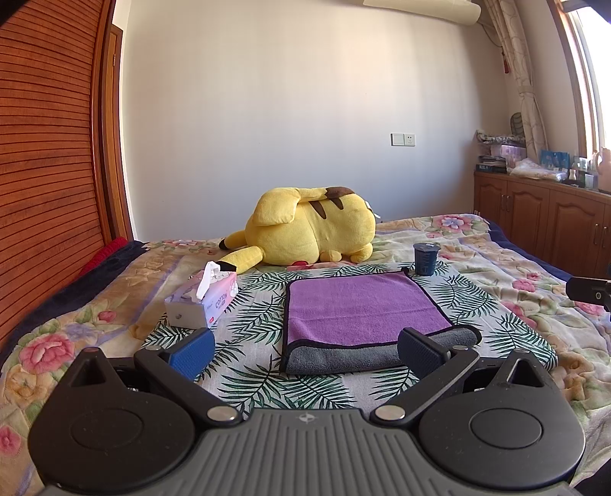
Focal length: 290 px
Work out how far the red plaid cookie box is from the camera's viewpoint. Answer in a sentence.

No red plaid cookie box in view, so I can't say.

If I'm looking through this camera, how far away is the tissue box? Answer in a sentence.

As far as I can tell, the tissue box is 462 mm from the camera.

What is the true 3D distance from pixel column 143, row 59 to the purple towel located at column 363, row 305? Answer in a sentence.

The estimated distance from the purple towel located at column 363, row 305 to pixel column 143, row 59 is 2147 mm.

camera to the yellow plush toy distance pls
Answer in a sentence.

Relative to the camera, the yellow plush toy sits at a depth of 801 mm.

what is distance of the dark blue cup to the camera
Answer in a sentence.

The dark blue cup appears at a camera distance of 632 mm.

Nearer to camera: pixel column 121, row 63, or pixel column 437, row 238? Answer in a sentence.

Of pixel column 121, row 63 and pixel column 437, row 238, the shallower in depth is pixel column 437, row 238.

